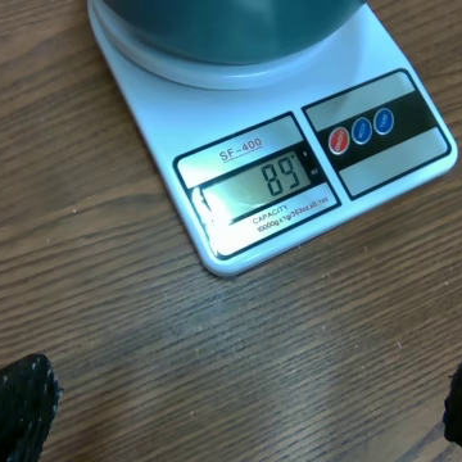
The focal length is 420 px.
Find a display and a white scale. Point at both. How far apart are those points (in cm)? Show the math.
Display: at (275, 179), depth ≈ 20.6 cm
White scale: at (291, 140), depth ≈ 21.2 cm
Difference in the image plane ≈ 2.2 cm
Depth difference = 21.2 − 20.6 = 0.6 cm
Total distance = √(difference in the image plane² + depth difference²) = √(2.2² + 0.6²) = 2.3 cm
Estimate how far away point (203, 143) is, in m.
0.205
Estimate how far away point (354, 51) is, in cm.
22.9
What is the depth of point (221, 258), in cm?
19.3
